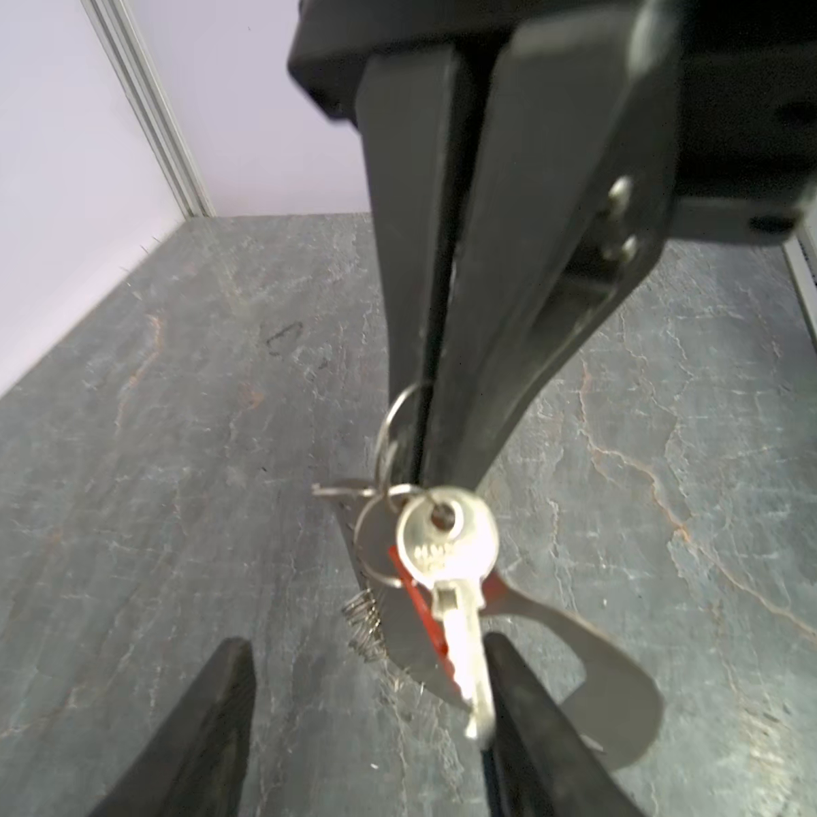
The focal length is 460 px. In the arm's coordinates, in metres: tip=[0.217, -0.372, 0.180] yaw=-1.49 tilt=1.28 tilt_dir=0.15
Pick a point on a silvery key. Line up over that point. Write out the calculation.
Silvery key: at (447, 552)
Going straight down, the gripper lands at: (437, 802)
Gap right in the image ≈ 0.024 m
Gap up in the image ≈ 0.009 m
Image right, in the arm's axes = (cos(yaw), sin(yaw)) = (cos(-1.49), sin(-1.49)) = (0.081, -0.997)
Image up, in the arm's axes = (-sin(yaw), cos(yaw)) = (0.997, 0.081)
Move = gap right × image right + gap up × image up = 0.024 × (0.081, -0.997) + 0.009 × (0.997, 0.081) = (0.011, -0.023) m
New position = tip + move = (0.217, -0.372) + (0.011, -0.023) = (0.228, -0.395) m
Distance to move = √(0.011² + (-0.023)²) = 0.025 m
Lined up already (within 0.02 m)? 0.025 ≥ 0.02, so no
